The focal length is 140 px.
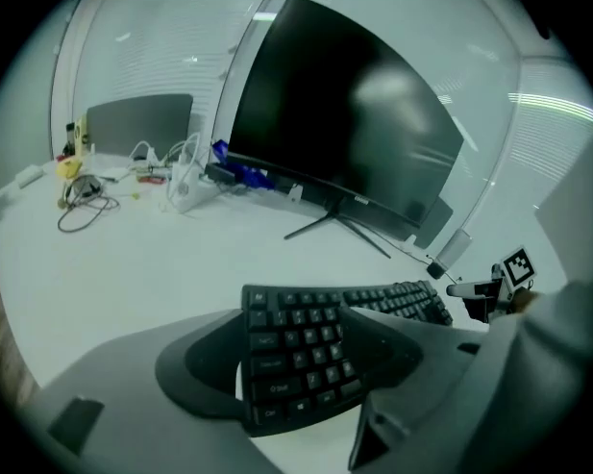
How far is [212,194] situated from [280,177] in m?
0.21

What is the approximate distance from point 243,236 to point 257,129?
0.624 feet

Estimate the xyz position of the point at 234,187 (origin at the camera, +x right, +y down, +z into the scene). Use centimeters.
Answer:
(-16.7, -13.5, 36.2)

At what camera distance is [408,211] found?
1.213ft

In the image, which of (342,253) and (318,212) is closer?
(342,253)

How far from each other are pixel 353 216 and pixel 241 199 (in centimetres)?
38.0

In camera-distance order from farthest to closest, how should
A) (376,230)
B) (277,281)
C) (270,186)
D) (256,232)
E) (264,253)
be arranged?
(376,230), (270,186), (256,232), (264,253), (277,281)

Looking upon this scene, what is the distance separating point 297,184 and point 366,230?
29.0 cm

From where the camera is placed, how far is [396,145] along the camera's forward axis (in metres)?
0.26

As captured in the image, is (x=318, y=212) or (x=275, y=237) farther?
(x=318, y=212)

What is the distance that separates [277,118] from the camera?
0.682 ft

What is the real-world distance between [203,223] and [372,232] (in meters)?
0.52

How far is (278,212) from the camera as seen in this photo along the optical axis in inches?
14.53

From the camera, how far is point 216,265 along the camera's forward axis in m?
0.19

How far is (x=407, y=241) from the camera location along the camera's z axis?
547 mm

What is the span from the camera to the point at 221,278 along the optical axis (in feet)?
0.57

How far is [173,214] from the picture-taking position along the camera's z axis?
9.00 inches

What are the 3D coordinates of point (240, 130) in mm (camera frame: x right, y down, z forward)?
(-95, -183, 208)

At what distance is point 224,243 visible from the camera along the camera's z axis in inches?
8.83

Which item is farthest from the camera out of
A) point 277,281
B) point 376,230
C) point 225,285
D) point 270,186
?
point 376,230

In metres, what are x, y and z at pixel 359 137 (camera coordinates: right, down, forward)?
(0.126, -0.200, 0.244)

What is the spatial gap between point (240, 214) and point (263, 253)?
121 mm

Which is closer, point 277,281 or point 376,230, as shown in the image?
point 277,281
